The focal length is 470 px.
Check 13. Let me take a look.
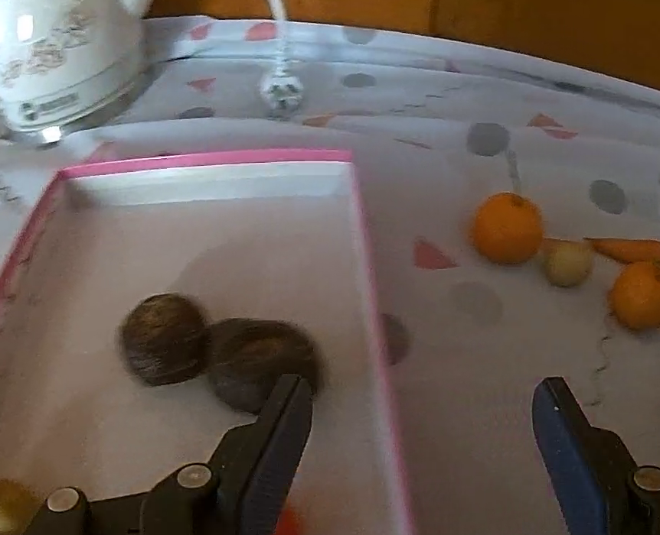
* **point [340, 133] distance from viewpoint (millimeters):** 292
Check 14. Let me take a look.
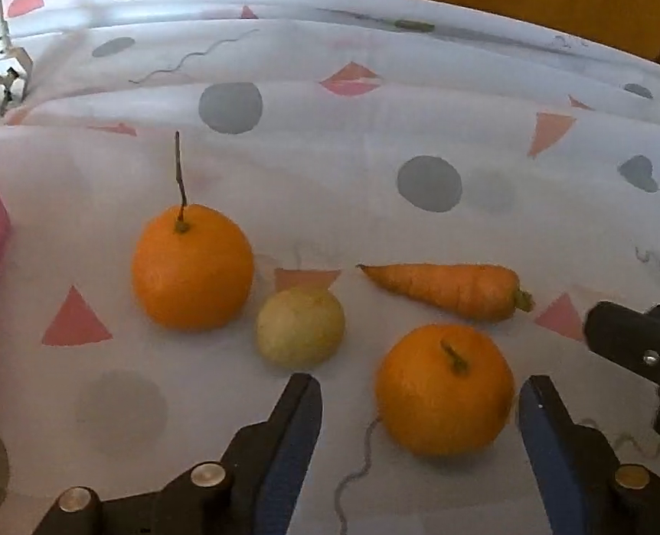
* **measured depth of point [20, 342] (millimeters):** 135
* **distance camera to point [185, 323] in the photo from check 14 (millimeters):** 140
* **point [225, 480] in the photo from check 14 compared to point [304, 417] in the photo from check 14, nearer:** point [225, 480] in the photo from check 14
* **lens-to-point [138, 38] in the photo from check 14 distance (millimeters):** 270
